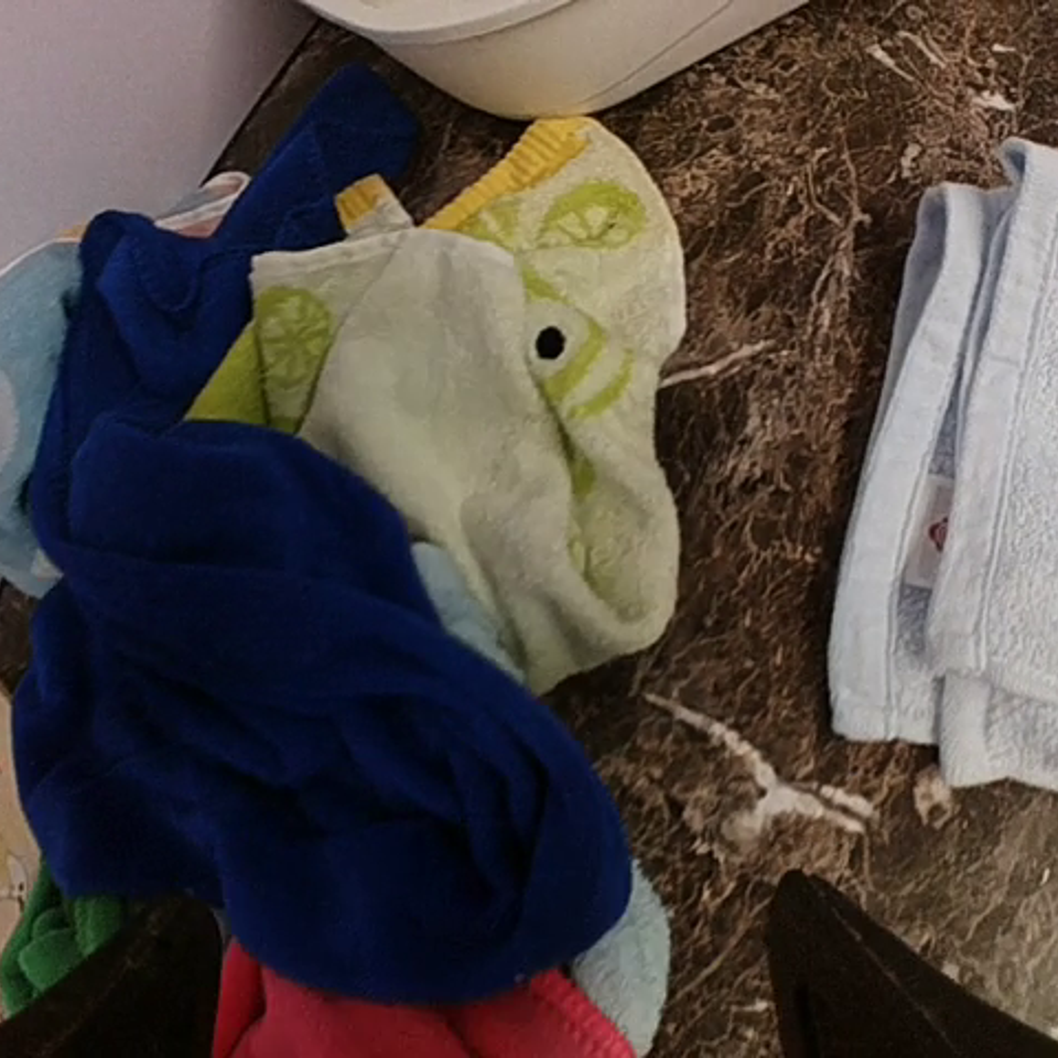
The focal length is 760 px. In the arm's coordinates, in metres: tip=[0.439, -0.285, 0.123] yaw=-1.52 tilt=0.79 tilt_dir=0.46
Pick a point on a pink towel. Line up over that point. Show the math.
Pink towel: at (267, 1015)
Where the gripper would land: (609, 862)
Error right in the picture ≈ -0.085 m
Error up in the picture ≈ -0.046 m
Picture right, in the arm's axes = (cos(yaw), sin(yaw)) = (cos(-1.52), sin(-1.52)) = (0.051, -0.999)
Picture up, in the arm's axes = (-sin(yaw), cos(yaw)) = (0.999, 0.051)
Move = error right × picture right + error up × picture up = -0.085 × (0.051, -0.999) + (-0.046) × (0.999, 0.051) = (-0.050, 0.083) m
Target = tip + move = (0.439, -0.285) + (-0.050, 0.083) = (0.389, -0.202) m
Length of the move = √((-0.050)² + 0.083²) = 0.097 m
Lined up to begin with (within 0.02 m)? 0.097 ≥ 0.02, so no
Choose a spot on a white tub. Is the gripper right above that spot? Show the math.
White tub: at (512, 56)
Where the gripper would land: (609, 862)
Error right in the picture ≈ -0.007 m
Error up in the picture ≈ 0.222 m
Picture right, in the arm's axes = (cos(yaw), sin(yaw)) = (cos(-1.52), sin(-1.52)) = (0.051, -0.999)
Picture up, in the arm's axes = (-sin(yaw), cos(yaw)) = (0.999, 0.051)
Move = error right × picture right + error up × picture up = -0.007 × (0.051, -0.999) + 0.222 × (0.999, 0.051) = (0.221, 0.018) m
Target = tip + move = (0.439, -0.285) + (0.221, 0.018) = (0.660, -0.267) m
Length of the move = √(0.221² + 0.018²) = 0.222 m
Lined up (within 0.02 m)? 0.222 ≥ 0.02, so no
